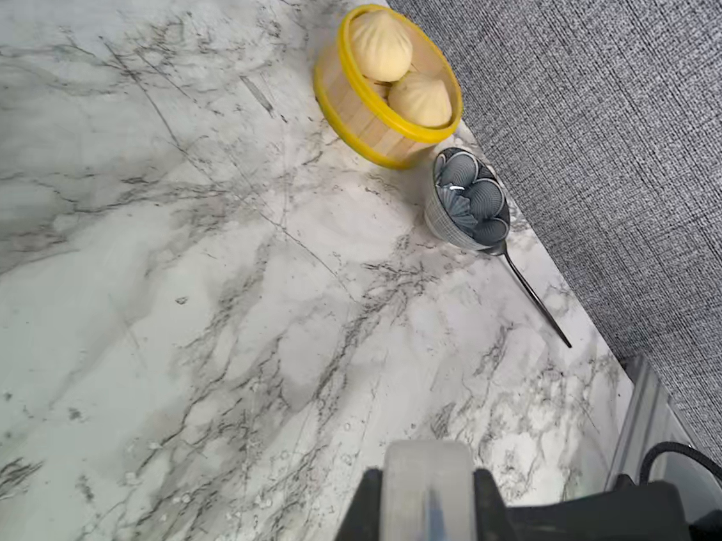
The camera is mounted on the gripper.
| closer to camera (the surface at 48,390 vs the spoon seen at 532,298) | the surface at 48,390 |
| which nearer the surface at 282,11 vs the surface at 225,312 | the surface at 225,312 |
| depth excess of the surface at 320,296 over the surface at 167,235 | 50 mm |
| more distant: the surface at 234,238 or the surface at 46,411 | the surface at 234,238 |
| point-to-point distance the surface at 46,411–the spoon seen at 532,298 | 487 mm |
| the surface at 225,312 ↔ the surface at 167,235 distance | 66 mm |
